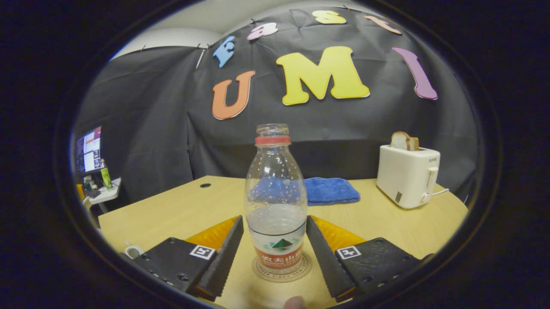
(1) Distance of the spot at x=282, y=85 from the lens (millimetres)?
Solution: About 543mm
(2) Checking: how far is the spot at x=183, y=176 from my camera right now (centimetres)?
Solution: About 83.4cm
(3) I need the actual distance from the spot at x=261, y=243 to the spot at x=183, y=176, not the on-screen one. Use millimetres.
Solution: About 935mm
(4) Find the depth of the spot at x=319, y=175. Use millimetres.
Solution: About 584mm
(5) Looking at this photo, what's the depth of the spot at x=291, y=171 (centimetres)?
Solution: About 12.1cm
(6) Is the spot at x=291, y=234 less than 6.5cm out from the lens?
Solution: No
